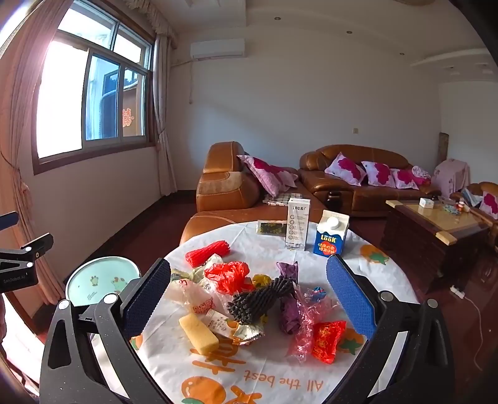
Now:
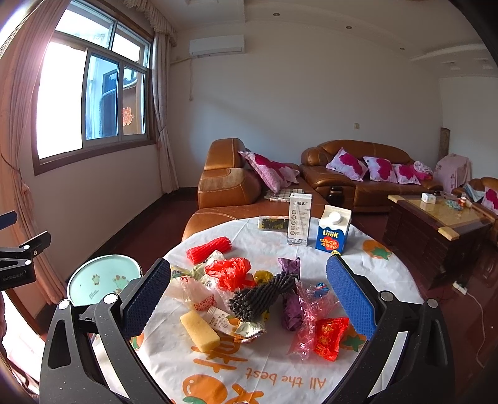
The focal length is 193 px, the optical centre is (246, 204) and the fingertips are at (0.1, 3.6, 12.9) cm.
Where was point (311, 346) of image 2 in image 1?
[309, 349]
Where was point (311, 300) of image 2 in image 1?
[308, 304]
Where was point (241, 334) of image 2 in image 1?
[239, 336]
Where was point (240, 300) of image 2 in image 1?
[239, 303]
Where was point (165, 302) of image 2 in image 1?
[164, 304]
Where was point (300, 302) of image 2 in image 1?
[298, 305]
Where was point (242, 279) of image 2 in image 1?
[241, 283]
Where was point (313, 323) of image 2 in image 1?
[311, 327]
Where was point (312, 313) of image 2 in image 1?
[309, 316]
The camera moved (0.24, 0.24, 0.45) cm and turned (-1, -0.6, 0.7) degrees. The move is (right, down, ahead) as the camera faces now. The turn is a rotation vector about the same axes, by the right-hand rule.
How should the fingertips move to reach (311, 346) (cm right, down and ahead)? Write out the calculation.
Match in image 1: (309, 349)
Lens distortion: too large to triangulate
Estimated depth ≈ 17.7 cm
Right of the camera ≈ 8.0 cm
Down from the camera ≈ 17.5 cm
Offset = (right, down, depth) − fingertips = (8.0, 17.5, 17.7) − (0.1, 3.6, 12.9) = (7.9, 13.9, 4.8) cm
If I closed now, would that point be between the fingertips? no
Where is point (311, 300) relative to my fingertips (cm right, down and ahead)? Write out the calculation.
Match in image 1: (308, 304)
Lens distortion: too large to triangulate
Estimated depth ≈ 26.1 cm
Right of the camera ≈ 10.1 cm
Down from the camera ≈ 15.1 cm
Offset = (right, down, depth) − fingertips = (10.1, 15.1, 26.1) − (0.1, 3.6, 12.9) = (10.0, 11.5, 13.2) cm
If I closed now, would that point be between the fingertips? no
